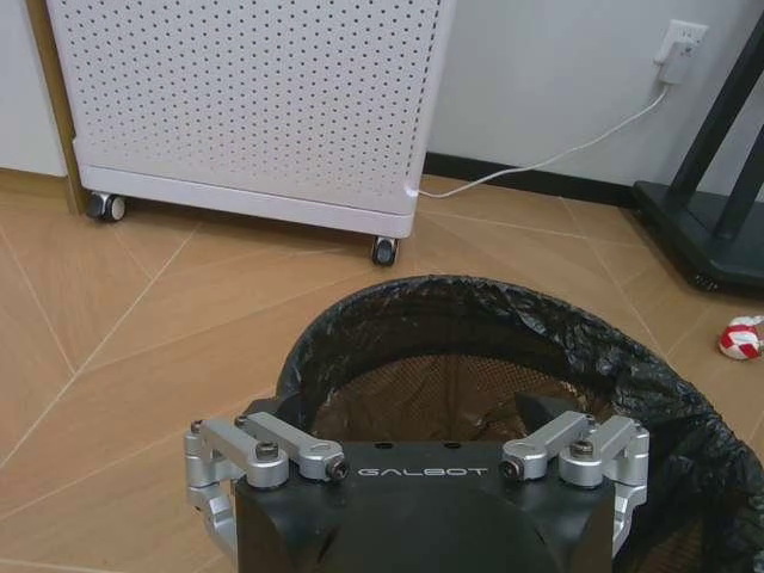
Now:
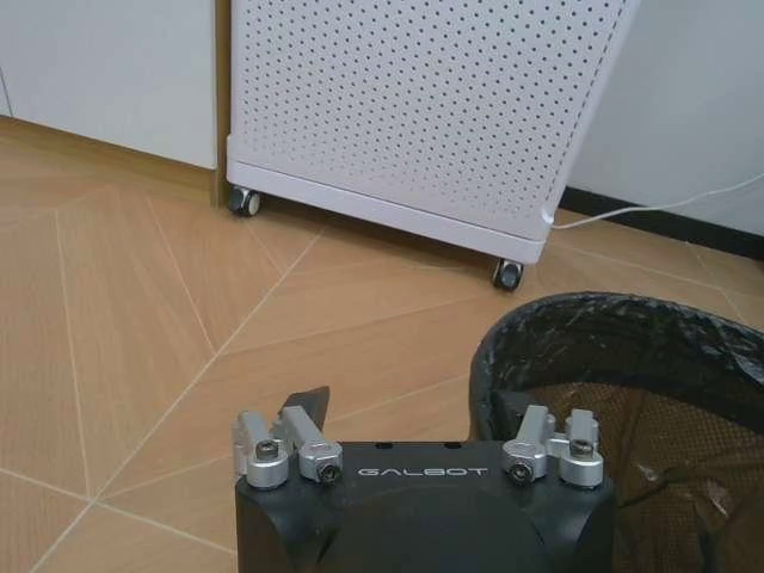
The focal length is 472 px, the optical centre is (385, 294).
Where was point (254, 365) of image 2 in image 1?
[120, 378]
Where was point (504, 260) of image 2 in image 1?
[378, 237]
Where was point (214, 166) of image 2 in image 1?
[64, 173]
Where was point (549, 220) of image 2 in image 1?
[414, 194]
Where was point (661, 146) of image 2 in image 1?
[526, 109]
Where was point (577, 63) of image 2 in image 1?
[411, 41]
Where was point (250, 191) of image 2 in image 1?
[110, 195]
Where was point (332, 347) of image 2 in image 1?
[204, 348]
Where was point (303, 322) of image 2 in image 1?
[174, 326]
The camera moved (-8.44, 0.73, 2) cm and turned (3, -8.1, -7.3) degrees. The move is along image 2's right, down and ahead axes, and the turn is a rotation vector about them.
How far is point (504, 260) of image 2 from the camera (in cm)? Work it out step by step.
In image 1: (378, 237)
Lens distortion: small
With the camera's turn undone = (378, 237) rotated by (-3, 8.1, 7.3) degrees = (451, 265)
Disparity in x = 451 - 504 = -53 px
Pixels from centre = 451 - 385 = 66 px
Depth = (focal length * move right - pixels from centre * move ahead) / disparity = (472 * (-8.44) - 66 * 2) / (-53) = (-3983.68 - 132) / (-53) = -4115.68 / (-53) = 77.7 cm
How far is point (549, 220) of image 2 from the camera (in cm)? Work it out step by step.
In image 1: (414, 194)
Lens distortion: small
With the camera's turn undone = (414, 194) rotated by (-3, 8.1, 7.3) degrees = (492, 227)
Disparity in x = 492 - 549 = -57 px
Pixels from centre = 492 - 385 = 107 px
Depth = (focal length * move right - pixels from centre * move ahead) / disparity = (472 * (-8.44) - 107 * 2) / (-57) = (-3983.68 - 214) / (-57) = -4197.68 / (-57) = 73.6 cm
